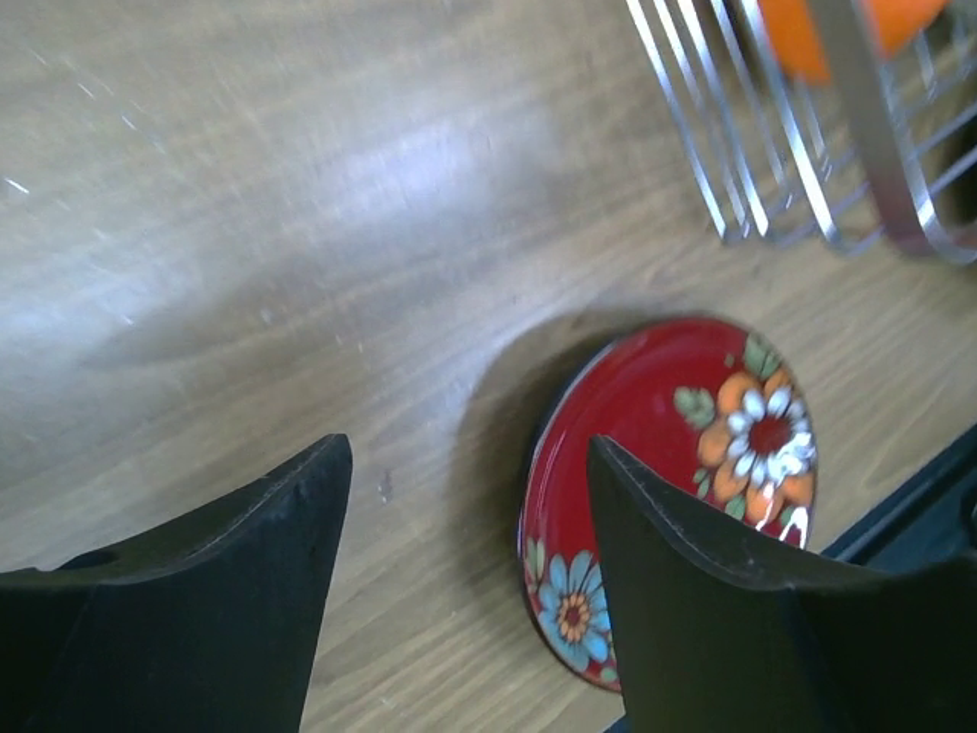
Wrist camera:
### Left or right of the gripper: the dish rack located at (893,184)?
Right

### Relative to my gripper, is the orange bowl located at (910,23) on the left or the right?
Right

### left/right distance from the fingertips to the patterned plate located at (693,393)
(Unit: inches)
Right: 3.7 inches

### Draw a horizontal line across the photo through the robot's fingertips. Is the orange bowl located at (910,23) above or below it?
Above

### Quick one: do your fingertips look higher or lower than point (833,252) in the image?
Lower

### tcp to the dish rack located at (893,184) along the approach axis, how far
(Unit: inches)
2.6 inches

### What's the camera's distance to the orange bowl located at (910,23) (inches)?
9.4 inches

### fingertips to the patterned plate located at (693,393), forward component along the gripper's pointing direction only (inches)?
3.1 inches

